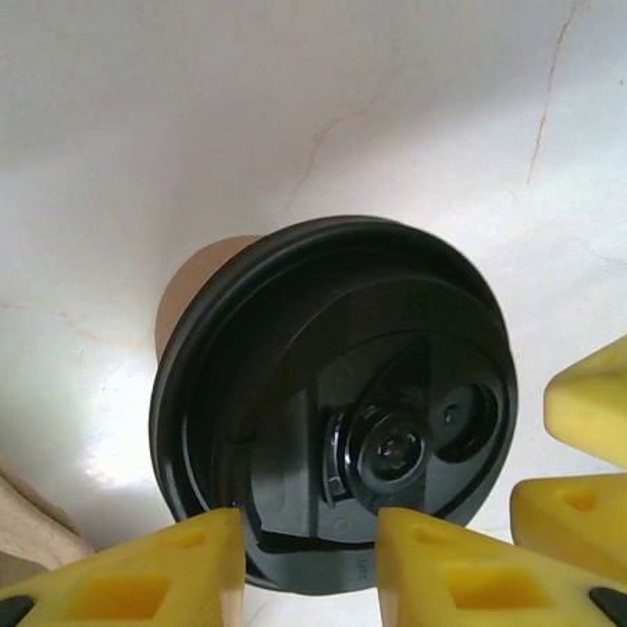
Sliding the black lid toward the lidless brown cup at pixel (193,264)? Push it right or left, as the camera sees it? left
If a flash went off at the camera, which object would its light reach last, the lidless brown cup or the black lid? the lidless brown cup
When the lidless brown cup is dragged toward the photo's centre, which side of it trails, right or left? left
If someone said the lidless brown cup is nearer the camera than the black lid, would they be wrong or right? wrong
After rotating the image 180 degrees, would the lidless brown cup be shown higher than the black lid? no
